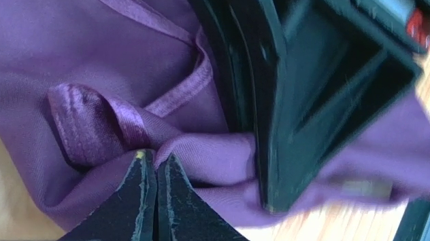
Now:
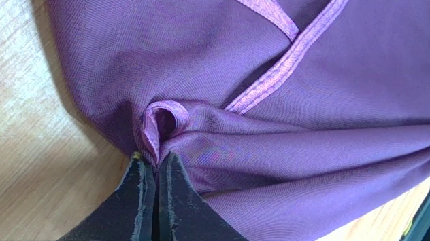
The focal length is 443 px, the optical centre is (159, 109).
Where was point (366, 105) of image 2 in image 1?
hidden
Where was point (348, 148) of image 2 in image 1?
hidden
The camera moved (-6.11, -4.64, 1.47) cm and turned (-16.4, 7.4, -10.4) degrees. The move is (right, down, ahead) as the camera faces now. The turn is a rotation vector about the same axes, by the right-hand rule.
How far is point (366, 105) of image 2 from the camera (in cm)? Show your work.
In image 1: hidden, so can't triangulate
Depth: about 20.6 cm
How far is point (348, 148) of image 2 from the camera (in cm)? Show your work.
In image 1: hidden, so can't triangulate
Depth: about 19.5 cm
